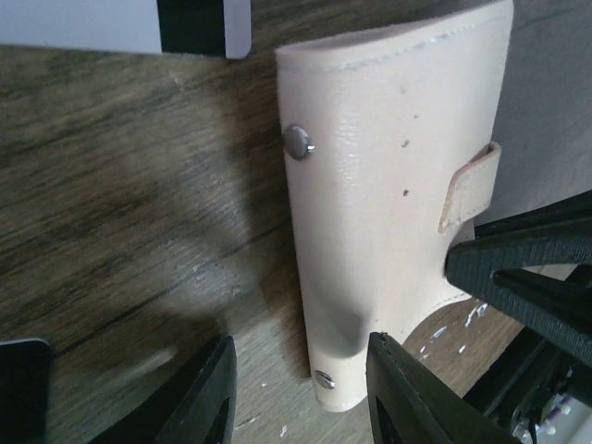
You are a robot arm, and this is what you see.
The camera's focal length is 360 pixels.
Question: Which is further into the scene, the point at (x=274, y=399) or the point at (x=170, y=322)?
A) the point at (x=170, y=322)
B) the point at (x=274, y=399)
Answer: B)

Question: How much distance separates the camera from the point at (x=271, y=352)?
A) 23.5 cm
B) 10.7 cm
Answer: B)

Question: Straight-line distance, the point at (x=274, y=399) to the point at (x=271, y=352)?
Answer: 1.9 cm

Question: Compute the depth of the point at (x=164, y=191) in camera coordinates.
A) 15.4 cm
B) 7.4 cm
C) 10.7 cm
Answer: B)

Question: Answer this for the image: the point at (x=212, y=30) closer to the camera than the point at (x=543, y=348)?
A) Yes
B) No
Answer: A)

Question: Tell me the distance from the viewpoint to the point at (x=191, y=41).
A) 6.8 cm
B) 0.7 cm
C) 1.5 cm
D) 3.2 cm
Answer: A)

